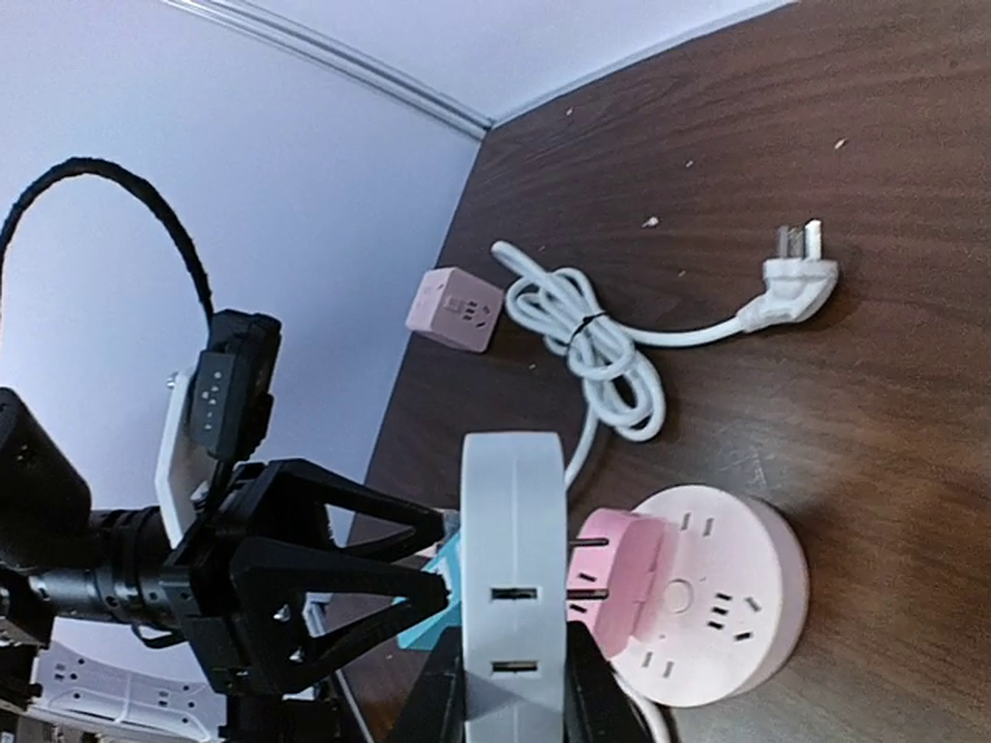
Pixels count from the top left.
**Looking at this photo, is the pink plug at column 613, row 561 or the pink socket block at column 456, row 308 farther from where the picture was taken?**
the pink socket block

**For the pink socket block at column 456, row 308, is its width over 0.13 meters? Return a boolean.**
false

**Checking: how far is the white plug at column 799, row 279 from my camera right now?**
roughly 20.6 centimeters

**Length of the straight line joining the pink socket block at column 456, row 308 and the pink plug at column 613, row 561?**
roughly 28.7 centimeters

